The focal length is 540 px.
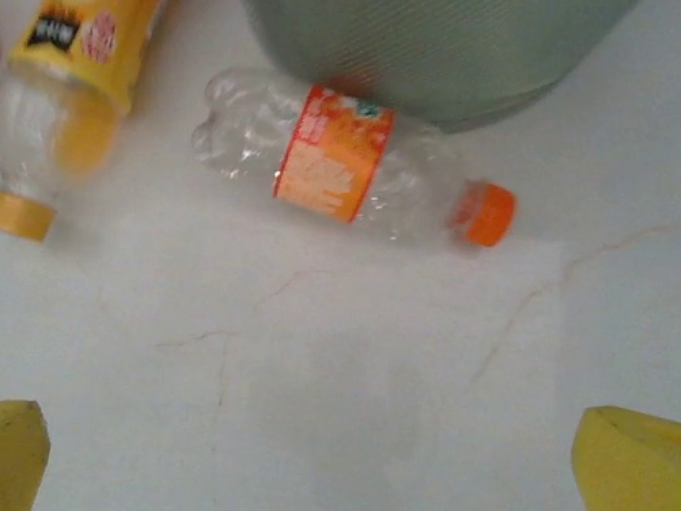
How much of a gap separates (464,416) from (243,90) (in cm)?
18.9

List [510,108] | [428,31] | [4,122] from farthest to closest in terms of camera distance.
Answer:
1. [510,108]
2. [4,122]
3. [428,31]

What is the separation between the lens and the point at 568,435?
0.881 feet

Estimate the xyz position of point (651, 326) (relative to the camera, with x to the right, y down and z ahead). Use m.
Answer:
(0.155, 0.035, 0.278)

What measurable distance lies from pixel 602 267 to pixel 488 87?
113 millimetres

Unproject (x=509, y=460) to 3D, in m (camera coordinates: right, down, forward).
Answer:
(0.081, 0.099, 0.266)

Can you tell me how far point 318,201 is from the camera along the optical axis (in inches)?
9.94

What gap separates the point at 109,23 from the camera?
25.2cm

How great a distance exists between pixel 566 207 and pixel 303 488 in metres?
0.197

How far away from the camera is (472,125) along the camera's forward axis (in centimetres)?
29.0

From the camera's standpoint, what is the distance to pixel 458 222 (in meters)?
0.267

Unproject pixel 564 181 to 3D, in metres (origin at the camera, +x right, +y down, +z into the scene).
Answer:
(0.119, -0.040, 0.291)

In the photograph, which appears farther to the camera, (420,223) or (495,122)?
(495,122)

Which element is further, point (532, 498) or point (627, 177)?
point (627, 177)

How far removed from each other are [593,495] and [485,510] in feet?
0.620

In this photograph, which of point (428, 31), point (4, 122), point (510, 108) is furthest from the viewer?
point (510, 108)

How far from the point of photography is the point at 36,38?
241mm

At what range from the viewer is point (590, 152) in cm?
29.4

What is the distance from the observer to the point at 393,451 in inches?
10.48

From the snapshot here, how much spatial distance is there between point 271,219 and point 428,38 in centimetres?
12.9

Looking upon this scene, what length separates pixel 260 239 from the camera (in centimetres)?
28.5

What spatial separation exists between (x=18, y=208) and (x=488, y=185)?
229 mm

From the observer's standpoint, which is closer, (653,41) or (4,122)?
(4,122)
